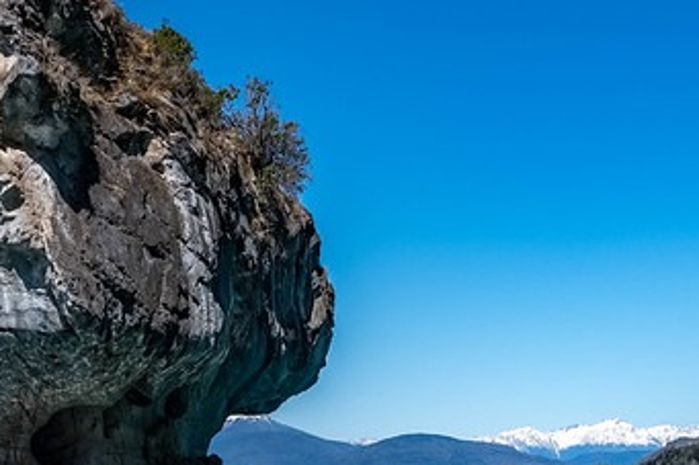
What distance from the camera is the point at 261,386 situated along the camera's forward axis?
63.4m

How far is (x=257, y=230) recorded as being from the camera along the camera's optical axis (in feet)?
185

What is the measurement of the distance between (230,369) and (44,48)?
18.2 metres

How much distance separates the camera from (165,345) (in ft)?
152

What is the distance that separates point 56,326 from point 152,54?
1805cm

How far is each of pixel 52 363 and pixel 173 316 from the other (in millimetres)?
4805

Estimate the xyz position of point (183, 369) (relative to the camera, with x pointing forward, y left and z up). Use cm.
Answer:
(4872, 654, -540)

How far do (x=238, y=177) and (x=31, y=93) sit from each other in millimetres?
15244

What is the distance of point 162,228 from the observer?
47250 mm

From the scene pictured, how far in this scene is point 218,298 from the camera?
160ft

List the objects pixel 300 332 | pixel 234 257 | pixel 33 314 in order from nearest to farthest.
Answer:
1. pixel 33 314
2. pixel 234 257
3. pixel 300 332

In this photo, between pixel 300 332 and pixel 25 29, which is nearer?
pixel 25 29

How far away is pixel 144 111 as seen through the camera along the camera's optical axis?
50.4 meters

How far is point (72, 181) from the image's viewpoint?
45284 mm

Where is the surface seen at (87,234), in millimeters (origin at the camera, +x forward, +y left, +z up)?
(44207, 9395, -64)

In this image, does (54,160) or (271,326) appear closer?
(54,160)

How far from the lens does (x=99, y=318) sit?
43.1m

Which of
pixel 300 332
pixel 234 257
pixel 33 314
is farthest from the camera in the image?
pixel 300 332

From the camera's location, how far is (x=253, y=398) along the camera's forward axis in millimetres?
66011

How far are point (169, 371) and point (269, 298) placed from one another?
36.7 feet

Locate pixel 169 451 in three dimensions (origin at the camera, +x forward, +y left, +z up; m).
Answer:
(56.51, 8.26, -10.04)

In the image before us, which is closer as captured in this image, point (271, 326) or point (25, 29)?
point (25, 29)

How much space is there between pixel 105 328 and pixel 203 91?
18.3 meters
